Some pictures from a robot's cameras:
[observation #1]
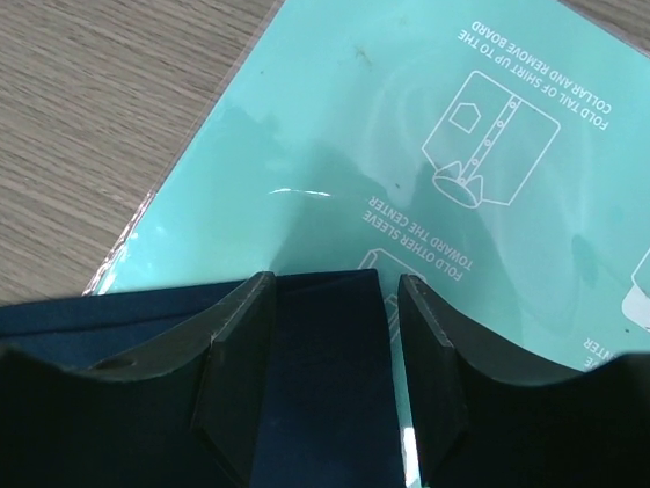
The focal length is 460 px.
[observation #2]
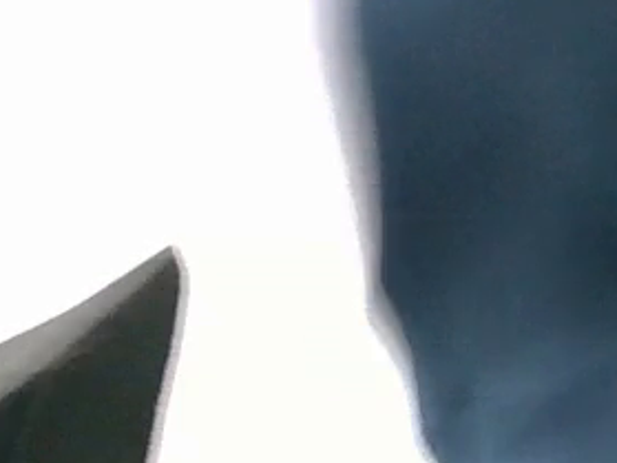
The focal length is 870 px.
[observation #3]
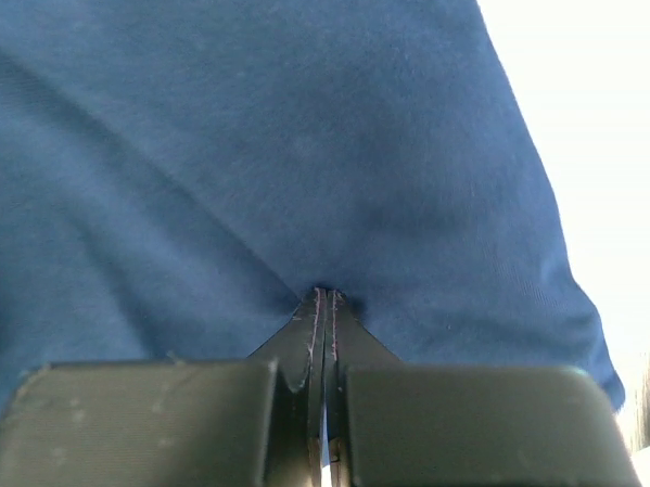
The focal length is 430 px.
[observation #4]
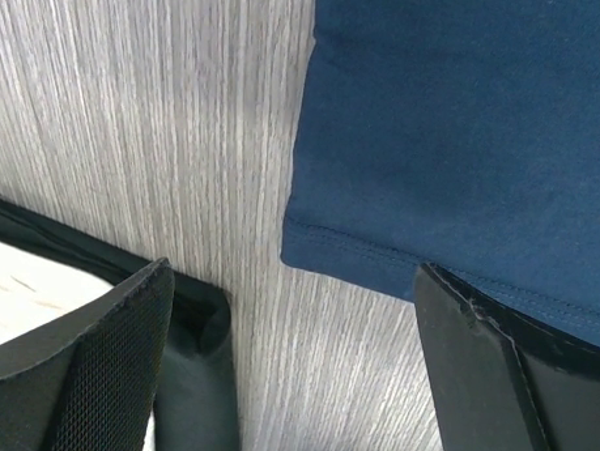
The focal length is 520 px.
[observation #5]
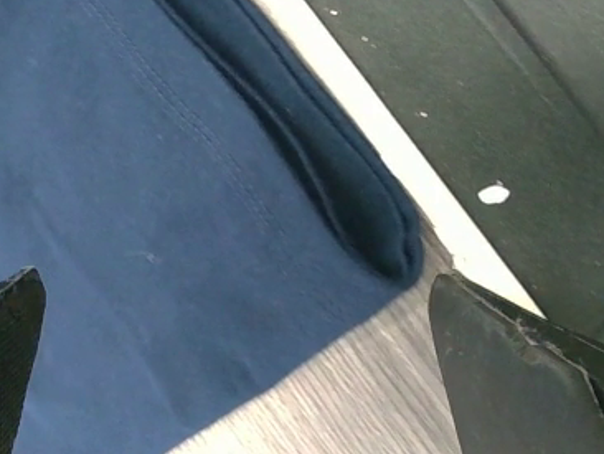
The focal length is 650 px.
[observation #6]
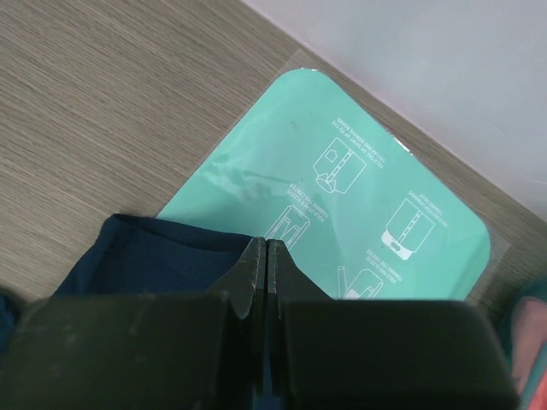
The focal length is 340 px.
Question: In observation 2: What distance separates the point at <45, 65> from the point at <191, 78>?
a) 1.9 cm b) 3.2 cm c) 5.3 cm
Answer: b

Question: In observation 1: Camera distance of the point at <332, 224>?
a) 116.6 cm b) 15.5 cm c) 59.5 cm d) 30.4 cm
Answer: b

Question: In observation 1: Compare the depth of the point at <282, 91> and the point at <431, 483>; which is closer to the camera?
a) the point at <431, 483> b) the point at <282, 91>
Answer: a

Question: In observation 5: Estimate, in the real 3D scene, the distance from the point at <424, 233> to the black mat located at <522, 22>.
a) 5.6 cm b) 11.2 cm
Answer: a

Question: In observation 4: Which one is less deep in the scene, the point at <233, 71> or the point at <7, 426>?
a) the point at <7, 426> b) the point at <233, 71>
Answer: a

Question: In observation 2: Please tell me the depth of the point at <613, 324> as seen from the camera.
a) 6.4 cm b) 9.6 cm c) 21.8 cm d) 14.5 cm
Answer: d

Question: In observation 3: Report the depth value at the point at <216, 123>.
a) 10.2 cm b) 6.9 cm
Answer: a

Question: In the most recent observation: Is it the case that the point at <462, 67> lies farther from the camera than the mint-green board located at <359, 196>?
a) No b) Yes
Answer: a

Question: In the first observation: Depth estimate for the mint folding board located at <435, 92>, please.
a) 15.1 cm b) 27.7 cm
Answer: a

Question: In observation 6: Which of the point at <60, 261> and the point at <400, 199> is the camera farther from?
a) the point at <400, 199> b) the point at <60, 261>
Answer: a

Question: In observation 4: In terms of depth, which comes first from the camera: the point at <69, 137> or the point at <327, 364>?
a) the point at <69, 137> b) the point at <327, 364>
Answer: a

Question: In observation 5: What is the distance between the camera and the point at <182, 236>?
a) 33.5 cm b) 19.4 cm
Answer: b

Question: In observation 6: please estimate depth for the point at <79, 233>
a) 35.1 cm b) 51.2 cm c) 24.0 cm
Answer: c

